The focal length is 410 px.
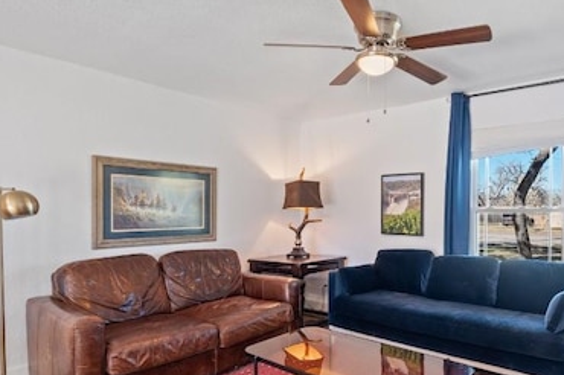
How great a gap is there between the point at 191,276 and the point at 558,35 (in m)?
3.41

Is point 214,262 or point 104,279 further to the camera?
point 214,262

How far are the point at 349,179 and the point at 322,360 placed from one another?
2.84 meters

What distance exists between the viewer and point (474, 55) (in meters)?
2.87

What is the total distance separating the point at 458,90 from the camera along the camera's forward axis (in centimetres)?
373

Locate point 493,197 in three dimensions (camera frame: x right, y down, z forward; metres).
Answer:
(2.09, 0.10, 3.73)

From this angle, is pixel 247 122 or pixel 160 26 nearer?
pixel 160 26

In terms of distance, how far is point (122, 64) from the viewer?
356 centimetres

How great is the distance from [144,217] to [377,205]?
7.78 ft

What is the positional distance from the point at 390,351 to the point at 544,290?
146 cm

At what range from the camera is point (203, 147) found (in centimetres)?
437

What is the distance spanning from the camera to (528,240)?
11.3 ft

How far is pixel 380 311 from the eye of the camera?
10.7 ft

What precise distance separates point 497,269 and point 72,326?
3.10m

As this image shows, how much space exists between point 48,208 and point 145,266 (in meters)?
0.82

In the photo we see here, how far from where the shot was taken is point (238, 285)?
404cm

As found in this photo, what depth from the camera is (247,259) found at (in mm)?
4656

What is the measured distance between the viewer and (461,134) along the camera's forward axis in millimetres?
3722

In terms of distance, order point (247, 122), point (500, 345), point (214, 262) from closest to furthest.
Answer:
point (500, 345)
point (214, 262)
point (247, 122)

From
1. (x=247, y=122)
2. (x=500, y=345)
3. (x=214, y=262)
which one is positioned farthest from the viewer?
(x=247, y=122)

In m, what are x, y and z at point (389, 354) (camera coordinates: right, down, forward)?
(0.66, 1.02, 2.35)

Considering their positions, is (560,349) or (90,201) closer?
(560,349)

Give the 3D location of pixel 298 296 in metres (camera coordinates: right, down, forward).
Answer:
(0.16, 0.99, 3.66)
